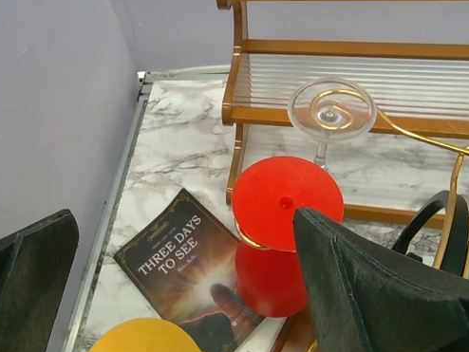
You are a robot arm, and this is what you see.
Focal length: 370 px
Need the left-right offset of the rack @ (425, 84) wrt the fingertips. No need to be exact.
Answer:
28 cm right
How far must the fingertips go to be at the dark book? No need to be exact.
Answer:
~38 cm
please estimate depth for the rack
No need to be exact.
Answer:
~45 cm
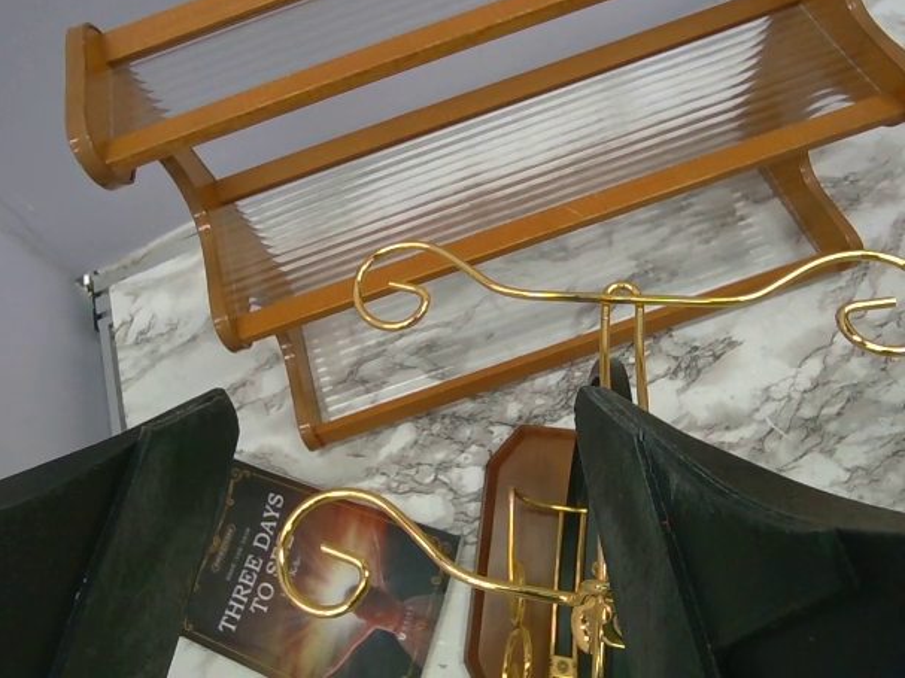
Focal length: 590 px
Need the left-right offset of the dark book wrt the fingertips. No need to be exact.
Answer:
15 cm left
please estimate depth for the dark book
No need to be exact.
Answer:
~46 cm
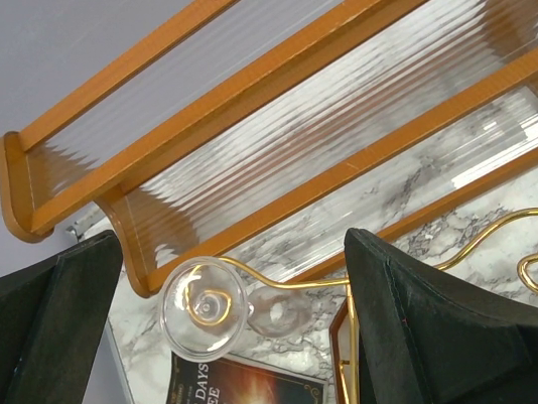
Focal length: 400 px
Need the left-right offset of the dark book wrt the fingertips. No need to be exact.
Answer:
3 cm left
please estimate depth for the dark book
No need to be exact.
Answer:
~50 cm
